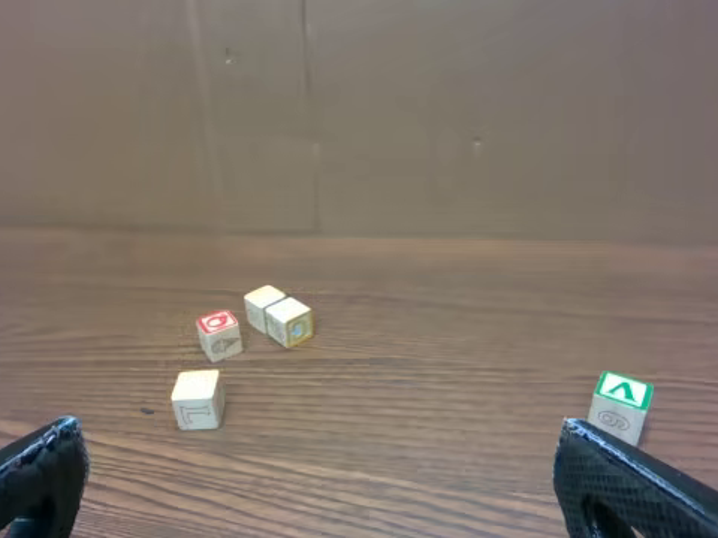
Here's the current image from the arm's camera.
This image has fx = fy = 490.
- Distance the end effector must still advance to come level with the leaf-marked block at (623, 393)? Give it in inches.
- About 7 in
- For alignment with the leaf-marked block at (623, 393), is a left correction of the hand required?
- No
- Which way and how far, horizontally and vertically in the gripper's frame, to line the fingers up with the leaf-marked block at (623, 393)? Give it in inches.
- 8 in to the right; 5 in down
